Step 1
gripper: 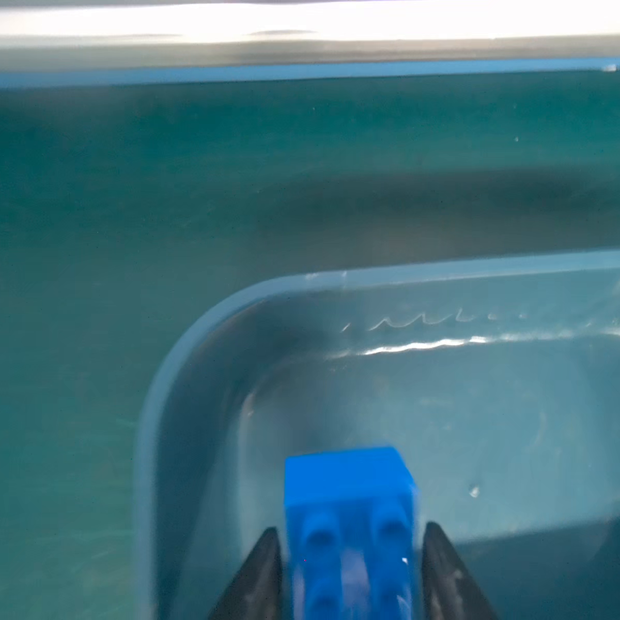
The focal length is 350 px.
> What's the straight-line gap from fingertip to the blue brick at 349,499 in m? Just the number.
0.024
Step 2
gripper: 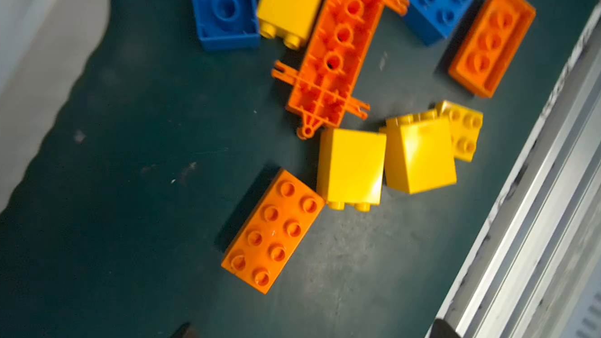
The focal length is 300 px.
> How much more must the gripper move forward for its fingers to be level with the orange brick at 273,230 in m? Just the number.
0.080
